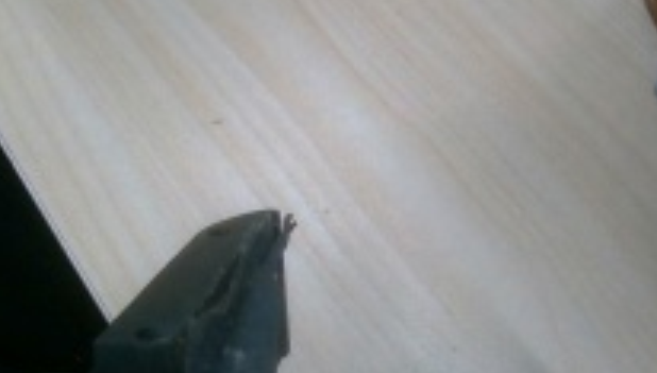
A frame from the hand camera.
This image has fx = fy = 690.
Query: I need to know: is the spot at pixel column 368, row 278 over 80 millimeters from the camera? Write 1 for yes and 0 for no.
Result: 1
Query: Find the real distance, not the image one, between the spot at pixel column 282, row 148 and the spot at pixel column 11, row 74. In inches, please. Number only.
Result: 2.4
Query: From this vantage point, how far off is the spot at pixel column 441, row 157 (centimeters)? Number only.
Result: 15.4
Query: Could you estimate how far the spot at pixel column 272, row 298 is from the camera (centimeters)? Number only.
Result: 9.0
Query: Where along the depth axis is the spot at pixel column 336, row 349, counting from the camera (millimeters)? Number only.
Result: 132
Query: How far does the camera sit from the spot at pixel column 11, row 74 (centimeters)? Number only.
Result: 16.5
